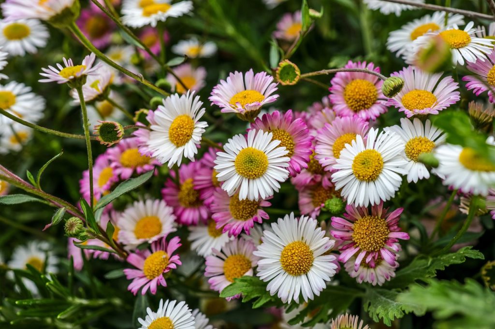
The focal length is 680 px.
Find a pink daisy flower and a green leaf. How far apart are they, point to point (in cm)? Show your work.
Pink daisy flower: at (369, 234), depth ≈ 16.0 cm
Green leaf: at (123, 188), depth ≈ 17.3 cm
Offset in the image plane ≈ 6.1 cm
Depth offset = 17.3 - 16.0 = 1.3 cm
Distance = √(offset in the image plane² + depth offset²) = √(6.1² + 1.3²) = 6.2 cm
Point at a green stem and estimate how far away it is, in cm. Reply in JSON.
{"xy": [87, 143], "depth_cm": 16.2}
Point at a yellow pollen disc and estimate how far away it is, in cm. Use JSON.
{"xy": [370, 233], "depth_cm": 16.0}
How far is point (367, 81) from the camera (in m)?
0.178
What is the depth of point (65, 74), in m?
0.161
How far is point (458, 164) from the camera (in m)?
0.139
